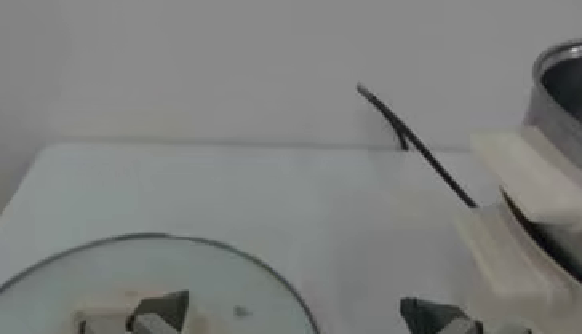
Query: In this picture, how far from the camera is the spot at (299, 198)?
Result: 0.577 m.
Query: Is the spot at (520, 133) less than 0.7 m out from the lens? Reply YES or NO.
Result: YES.
Query: I want to know how far the spot at (64, 176) is from the camera.
Result: 0.574 m.
Query: Range to the spot at (574, 298)?
Result: 0.296 m.
Query: Tell me how far into the scene the spot at (263, 218) sits, measured from the camera.
Result: 0.544 m.
Query: Is the spot at (277, 331) more in the foreground than the spot at (207, 50)? Reply YES or NO.
Result: YES.
